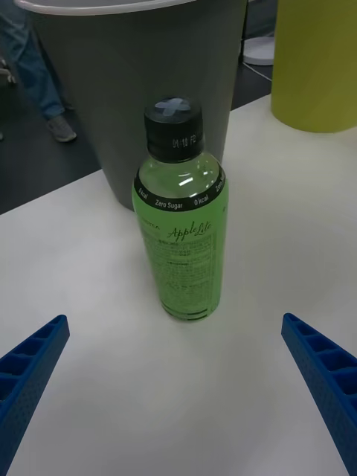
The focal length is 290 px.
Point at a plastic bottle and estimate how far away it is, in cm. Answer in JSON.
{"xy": [181, 223], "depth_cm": 17.0}
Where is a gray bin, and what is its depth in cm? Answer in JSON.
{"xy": [90, 96], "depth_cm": 25.5}
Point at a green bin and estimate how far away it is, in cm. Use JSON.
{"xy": [316, 66], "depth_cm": 39.5}
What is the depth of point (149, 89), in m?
0.241
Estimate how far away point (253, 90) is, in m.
2.012
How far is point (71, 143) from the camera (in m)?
1.775
